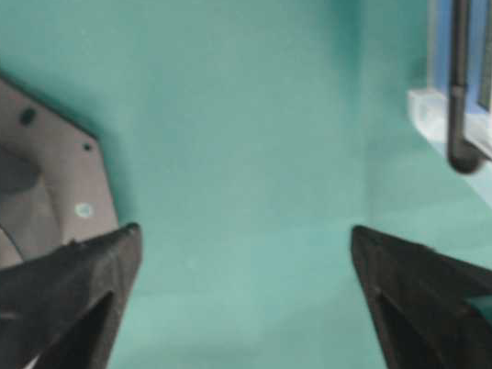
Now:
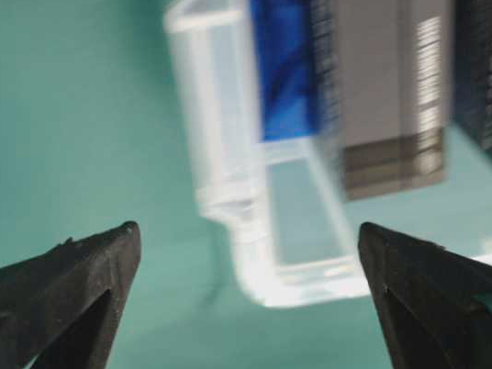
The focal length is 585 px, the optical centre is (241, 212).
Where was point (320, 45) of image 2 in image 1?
out of view
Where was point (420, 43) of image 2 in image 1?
out of view
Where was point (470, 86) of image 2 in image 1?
out of view
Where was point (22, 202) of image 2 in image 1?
[196, 173]
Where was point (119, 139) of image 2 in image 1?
[302, 112]
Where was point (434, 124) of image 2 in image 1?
out of view
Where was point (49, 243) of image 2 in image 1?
[213, 216]
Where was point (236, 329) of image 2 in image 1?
hidden
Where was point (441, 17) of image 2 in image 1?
out of view
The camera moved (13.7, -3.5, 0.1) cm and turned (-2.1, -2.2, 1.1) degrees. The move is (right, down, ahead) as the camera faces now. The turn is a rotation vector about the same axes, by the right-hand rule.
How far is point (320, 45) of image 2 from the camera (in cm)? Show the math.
Same point in image 1: out of view, so can't triangulate
Depth by eye ≈ 28.0 cm
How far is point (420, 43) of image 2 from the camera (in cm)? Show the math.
Same point in image 1: out of view, so can't triangulate
Depth by eye ≈ 26.3 cm
